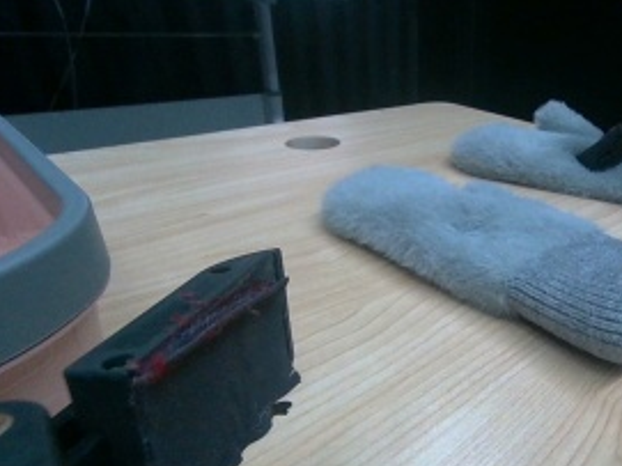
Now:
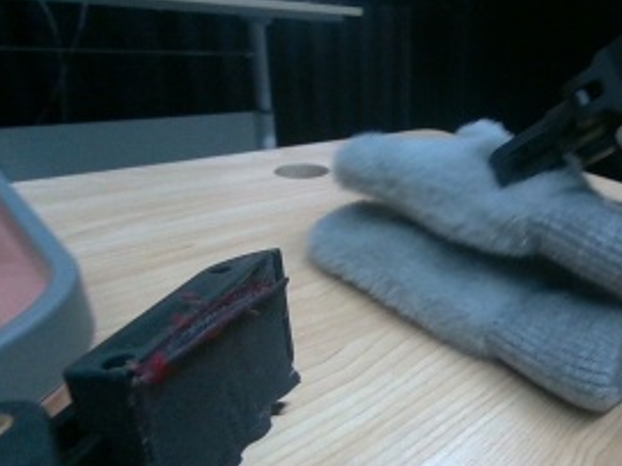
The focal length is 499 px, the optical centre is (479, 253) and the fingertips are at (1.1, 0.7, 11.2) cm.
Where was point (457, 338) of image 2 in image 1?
[477, 296]
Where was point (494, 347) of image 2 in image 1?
[516, 303]
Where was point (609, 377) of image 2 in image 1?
out of view
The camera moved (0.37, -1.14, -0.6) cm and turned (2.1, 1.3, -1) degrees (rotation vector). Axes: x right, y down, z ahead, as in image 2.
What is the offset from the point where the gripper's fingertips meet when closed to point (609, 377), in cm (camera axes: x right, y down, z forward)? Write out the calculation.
Match in image 1: out of view, so can't triangulate
Depth by eye ≈ 19.2 cm
Right of the camera = (x - centre x) * depth / focal length = (609 - 479) * 19.2 / 499 = 5.0 cm
Down from the camera = (y - centre y) * depth / focal length = (377 - 253) * 19.2 / 499 = 4.8 cm
From the fingertips = (right, down, depth) - fingertips = (5.0, 4.8, 19.2) - (1.1, 0.7, 11.2) = (3.9, 4.1, 8.0) cm
Between the fingers? no
